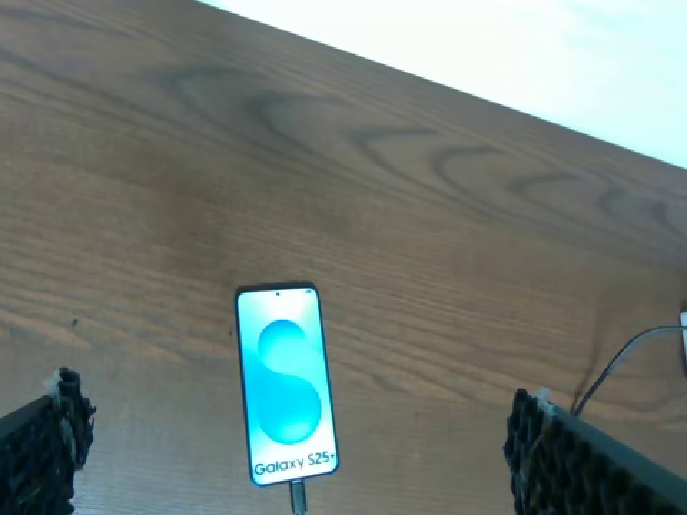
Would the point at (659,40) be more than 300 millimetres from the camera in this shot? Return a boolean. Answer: true
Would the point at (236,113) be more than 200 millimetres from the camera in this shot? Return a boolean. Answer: true
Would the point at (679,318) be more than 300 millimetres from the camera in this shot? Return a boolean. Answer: true
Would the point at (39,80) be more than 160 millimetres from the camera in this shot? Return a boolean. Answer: true
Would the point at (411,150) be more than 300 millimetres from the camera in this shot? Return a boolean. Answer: true
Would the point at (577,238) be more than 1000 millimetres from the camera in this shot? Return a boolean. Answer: false
